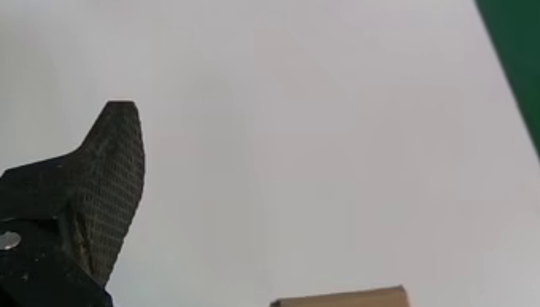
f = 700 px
lens-to-pixel (497, 217) distance (centimetres): 44.3
sensor-to-pixel (464, 244) distance (centimetres): 43.5
pixel (148, 0) depth (centimetres): 47.7
pixel (510, 27) z-depth (centimetres): 49.5
viewer distance to pixel (132, 91) (centimetres): 45.5
pixel (364, 29) depth from viewpoint (centimetres): 48.1
pixel (213, 271) depth (from camera) (centimetres): 42.1
